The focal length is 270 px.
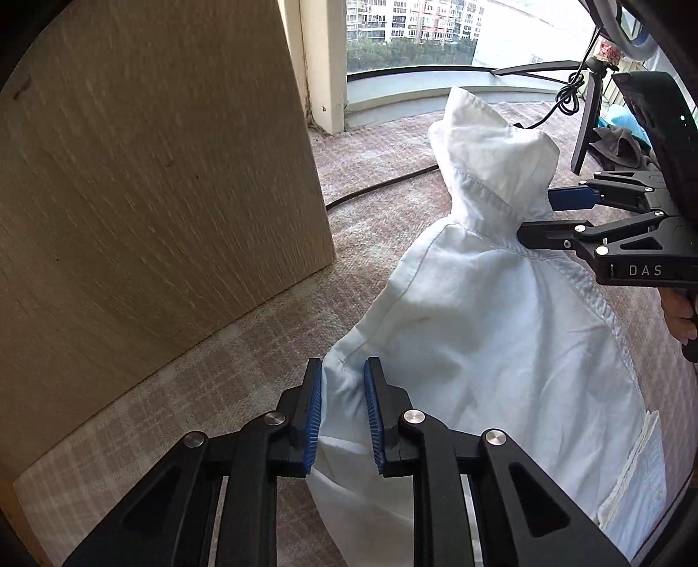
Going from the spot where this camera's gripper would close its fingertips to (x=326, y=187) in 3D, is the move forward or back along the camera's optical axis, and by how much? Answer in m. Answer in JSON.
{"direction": "forward", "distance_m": 0.042}

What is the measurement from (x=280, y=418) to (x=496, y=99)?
0.408 metres

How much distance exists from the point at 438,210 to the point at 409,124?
10.8 centimetres

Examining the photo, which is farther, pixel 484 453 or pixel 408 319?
pixel 408 319

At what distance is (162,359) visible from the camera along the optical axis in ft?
0.412

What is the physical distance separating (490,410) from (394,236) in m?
0.112

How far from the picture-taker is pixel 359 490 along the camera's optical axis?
0.099 metres

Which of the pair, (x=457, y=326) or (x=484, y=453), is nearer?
(x=484, y=453)

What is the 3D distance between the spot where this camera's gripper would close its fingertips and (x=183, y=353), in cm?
9.5

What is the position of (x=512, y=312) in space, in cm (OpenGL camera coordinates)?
(9.5, -1.2, -13.3)

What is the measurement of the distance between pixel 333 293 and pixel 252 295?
0.143 ft

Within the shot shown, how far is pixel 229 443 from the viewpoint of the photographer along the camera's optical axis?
69mm

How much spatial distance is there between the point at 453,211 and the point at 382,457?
14.7 centimetres

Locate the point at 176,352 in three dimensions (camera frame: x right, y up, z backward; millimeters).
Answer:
(-98, -35, -128)

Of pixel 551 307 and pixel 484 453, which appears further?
pixel 551 307

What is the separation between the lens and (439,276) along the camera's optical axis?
13.3cm

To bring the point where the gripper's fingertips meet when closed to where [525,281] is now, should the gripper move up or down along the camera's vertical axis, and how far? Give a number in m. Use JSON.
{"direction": "up", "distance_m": 0.041}

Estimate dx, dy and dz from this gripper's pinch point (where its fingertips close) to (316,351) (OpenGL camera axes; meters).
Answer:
(-0.015, 0.005, 0.000)

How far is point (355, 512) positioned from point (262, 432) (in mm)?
71

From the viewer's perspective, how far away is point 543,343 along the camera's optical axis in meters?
0.124

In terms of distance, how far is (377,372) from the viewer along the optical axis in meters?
0.106

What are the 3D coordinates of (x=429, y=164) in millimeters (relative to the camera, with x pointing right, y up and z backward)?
(63, 99, -183)

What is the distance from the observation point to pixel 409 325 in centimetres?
12.5

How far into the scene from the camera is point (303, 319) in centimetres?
13.8

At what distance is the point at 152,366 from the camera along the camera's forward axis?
12.3 cm
